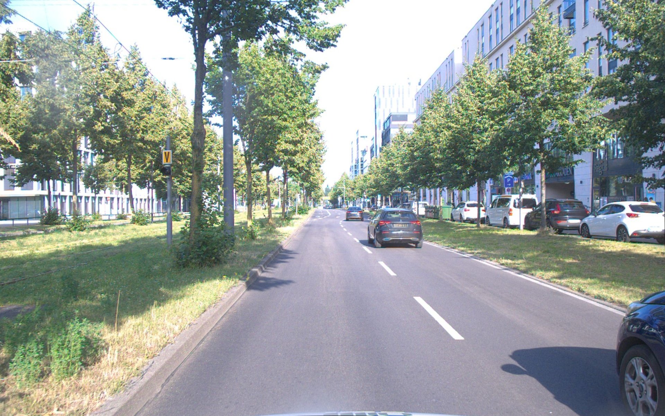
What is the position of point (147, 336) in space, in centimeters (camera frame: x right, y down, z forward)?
(-200, 131, 587)

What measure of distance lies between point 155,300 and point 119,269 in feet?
18.7

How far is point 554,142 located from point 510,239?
4.09m

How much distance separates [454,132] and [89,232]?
67.5ft

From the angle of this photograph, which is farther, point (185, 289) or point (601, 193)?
point (601, 193)

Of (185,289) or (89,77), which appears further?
(89,77)

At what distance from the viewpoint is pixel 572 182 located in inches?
2239

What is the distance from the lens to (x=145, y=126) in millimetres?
39992

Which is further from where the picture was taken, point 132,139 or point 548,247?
point 132,139

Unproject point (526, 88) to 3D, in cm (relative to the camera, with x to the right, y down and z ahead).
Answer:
(740, -434, 2189)

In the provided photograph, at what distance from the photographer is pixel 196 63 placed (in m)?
12.7

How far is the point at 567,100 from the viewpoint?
71.4 ft

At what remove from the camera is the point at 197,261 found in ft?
38.9

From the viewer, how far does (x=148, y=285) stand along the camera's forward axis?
389 inches

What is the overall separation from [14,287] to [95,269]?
125 inches

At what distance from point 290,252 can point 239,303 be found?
32.5 ft

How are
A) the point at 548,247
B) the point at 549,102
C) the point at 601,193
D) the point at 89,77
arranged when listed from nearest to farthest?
the point at 548,247, the point at 549,102, the point at 89,77, the point at 601,193

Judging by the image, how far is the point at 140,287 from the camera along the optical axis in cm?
989

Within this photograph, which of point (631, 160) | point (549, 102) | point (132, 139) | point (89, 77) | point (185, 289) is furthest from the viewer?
point (132, 139)

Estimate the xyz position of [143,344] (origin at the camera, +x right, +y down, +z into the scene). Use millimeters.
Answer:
(-1902, 1295, 5460)

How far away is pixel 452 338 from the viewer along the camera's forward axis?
666cm

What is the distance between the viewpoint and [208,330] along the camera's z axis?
6.67 metres

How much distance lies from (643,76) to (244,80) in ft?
47.9
